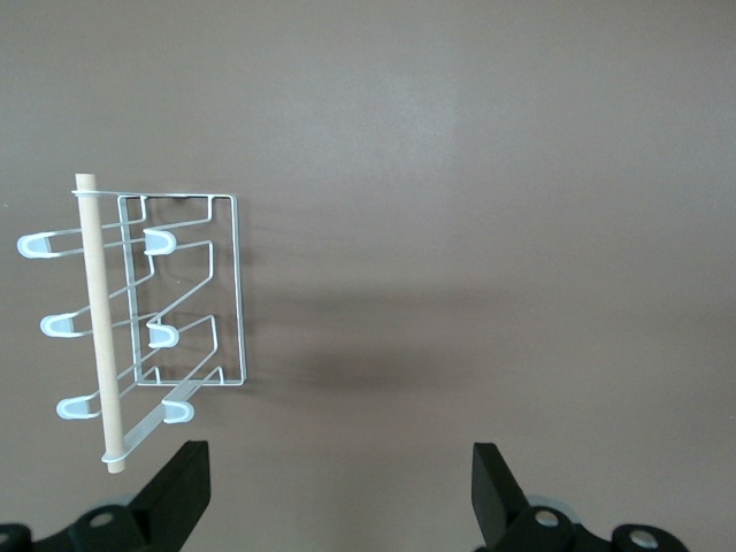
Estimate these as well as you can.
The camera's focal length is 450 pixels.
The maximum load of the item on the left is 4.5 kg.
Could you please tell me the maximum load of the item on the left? Its maximum load is 4.5 kg.
find the forward offset of the rack seen at 161,334 from the fingertips along the approach axis
Measure in inches. 8.3 inches
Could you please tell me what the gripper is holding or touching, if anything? The gripper doesn't appear to be holding or touching anything.
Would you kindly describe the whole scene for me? A white wire rack with rounded tabs and a pale rod is on the left, against a plain grey-brown surface. Soft shadows fall to the right of it. Two dark gripper jaws show at the bottom of the view, spread apart.
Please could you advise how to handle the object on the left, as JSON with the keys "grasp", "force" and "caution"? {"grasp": "close the jaws around the pale upright rod", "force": "gentle but firm", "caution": "avoid bending the thin wires or snagging the protruding arms"}
